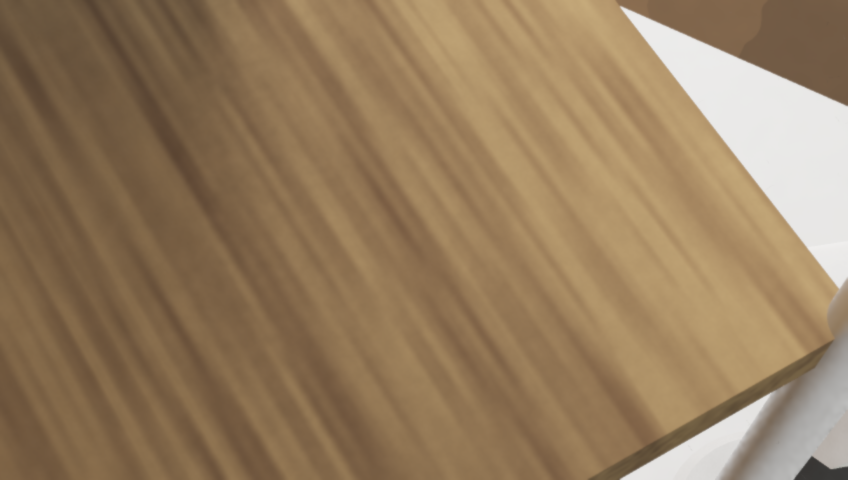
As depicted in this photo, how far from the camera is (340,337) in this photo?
345 mm

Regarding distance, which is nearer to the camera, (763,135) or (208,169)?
(208,169)

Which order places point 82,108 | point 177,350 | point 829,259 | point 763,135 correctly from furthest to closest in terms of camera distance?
point 763,135 > point 829,259 > point 82,108 > point 177,350

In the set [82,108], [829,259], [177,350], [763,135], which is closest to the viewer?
[177,350]

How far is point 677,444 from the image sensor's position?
1.162ft

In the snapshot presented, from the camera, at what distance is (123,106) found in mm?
367

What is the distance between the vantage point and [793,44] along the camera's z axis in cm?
127.4

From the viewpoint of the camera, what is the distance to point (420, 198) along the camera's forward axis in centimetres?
36.2

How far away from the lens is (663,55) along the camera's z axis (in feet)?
2.451

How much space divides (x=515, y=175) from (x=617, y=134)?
0.026 m

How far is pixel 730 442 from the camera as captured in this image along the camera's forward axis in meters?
0.623

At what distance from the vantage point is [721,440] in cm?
62.6

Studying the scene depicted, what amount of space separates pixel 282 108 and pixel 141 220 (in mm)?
41

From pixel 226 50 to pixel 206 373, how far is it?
7.9cm

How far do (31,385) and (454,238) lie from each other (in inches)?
3.64

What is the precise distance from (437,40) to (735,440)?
0.292 m

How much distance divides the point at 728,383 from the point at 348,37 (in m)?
0.115

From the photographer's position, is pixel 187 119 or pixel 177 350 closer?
pixel 177 350

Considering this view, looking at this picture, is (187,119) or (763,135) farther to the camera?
(763,135)

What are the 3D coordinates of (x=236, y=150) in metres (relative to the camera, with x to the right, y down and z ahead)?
(-0.041, -0.019, 0.364)

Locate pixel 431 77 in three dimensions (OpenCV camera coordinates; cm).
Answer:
(0.2, -3.6, 37.7)

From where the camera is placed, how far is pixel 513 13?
15.25 inches

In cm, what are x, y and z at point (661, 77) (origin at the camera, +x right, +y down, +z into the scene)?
(5.4, -3.7, 38.2)
